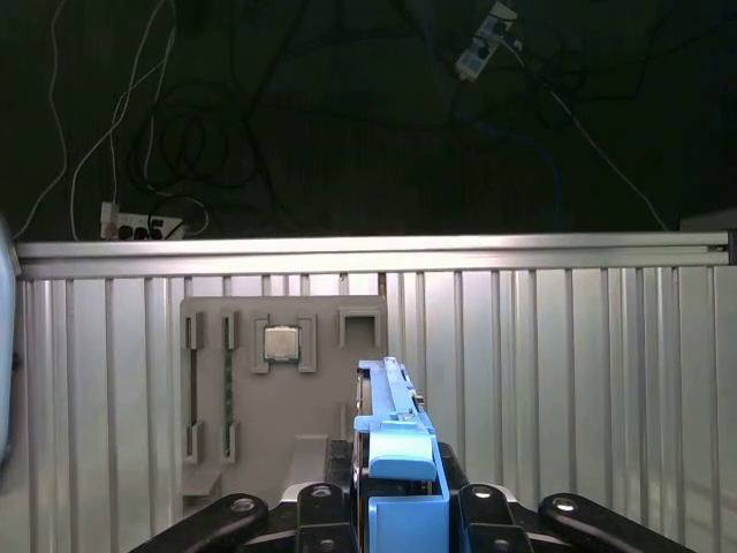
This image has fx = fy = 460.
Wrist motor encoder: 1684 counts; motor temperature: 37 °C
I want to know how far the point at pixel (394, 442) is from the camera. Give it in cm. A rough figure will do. 13 centimetres
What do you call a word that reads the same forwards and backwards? A palindrome
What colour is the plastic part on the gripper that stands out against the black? Light blue
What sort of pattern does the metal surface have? It has straight parallel ridges and grooves running along it.
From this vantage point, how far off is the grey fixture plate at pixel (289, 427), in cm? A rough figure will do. 46 centimetres
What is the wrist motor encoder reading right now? 1684 counts
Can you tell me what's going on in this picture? A black and blue gripper reaches over a ribbed metal surface holding a grey fixture with a small square chip, with loose cables and power strips in the dark area beyond.
